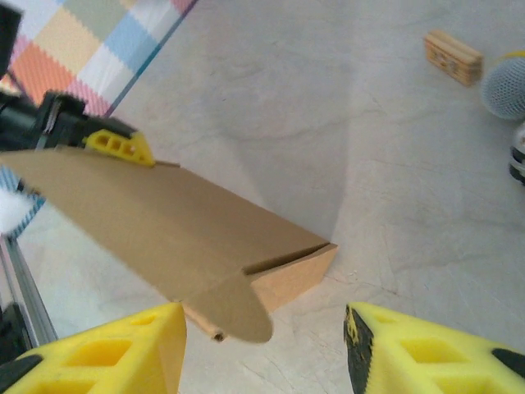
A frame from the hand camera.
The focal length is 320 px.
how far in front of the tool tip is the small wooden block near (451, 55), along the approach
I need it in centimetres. 24.6 centimetres
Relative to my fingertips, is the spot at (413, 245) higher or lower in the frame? Higher
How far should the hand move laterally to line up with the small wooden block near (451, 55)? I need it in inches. Right 6.7 inches
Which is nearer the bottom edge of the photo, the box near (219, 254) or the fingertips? The fingertips
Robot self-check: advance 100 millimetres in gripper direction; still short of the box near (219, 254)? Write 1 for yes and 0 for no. 0
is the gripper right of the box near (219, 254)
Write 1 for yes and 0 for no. 1
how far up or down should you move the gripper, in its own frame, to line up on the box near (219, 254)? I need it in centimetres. Down 3.3 centimetres
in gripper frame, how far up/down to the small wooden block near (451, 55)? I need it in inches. Up 2.4 inches
